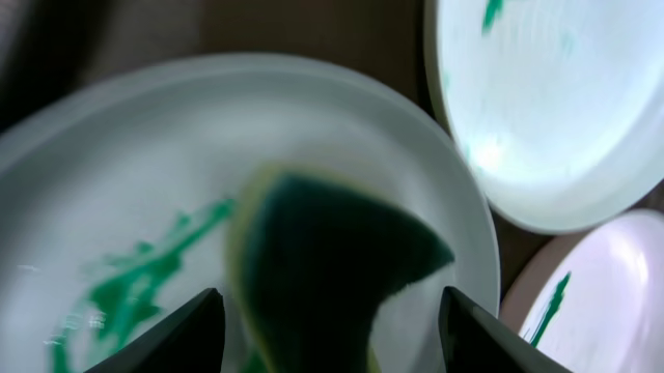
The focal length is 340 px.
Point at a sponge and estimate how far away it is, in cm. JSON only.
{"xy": [330, 249], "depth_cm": 13.0}
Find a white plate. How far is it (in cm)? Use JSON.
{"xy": [146, 148], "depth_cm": 9.9}
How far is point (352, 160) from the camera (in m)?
0.126
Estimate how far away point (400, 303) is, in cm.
14.4
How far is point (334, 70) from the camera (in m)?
0.119
